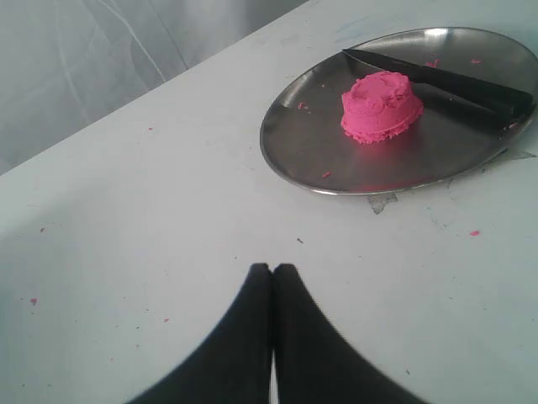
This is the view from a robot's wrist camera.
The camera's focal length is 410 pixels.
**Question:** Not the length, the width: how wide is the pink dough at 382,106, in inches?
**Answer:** 2.8 in wide.

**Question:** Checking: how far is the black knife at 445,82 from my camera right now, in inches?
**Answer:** 14.5 in or so.

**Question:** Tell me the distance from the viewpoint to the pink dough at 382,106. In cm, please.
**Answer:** The depth is 36.3 cm.

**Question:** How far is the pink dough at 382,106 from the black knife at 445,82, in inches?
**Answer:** ~2.4 in

